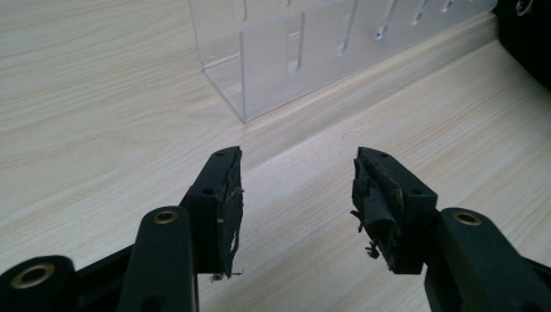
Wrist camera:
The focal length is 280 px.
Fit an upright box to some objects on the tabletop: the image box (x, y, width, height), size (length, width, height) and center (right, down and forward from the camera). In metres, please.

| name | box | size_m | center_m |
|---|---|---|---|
| black plastic part | [352, 147, 86, 127] | [0.049, 0.017, 0.072] | [0.039, 0.027, 0.120] |

